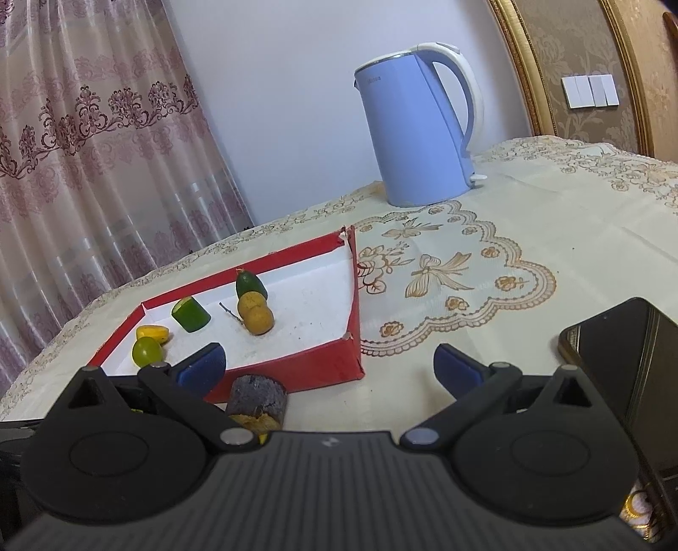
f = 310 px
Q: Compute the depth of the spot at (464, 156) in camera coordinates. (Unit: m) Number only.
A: 0.41
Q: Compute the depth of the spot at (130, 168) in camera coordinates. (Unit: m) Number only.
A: 0.98
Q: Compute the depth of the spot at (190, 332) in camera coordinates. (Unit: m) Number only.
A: 0.33
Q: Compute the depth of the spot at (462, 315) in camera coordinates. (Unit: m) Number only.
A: 0.21
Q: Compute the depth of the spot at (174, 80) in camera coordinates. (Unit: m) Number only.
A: 1.15
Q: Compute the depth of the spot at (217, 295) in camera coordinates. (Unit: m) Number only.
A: 0.38
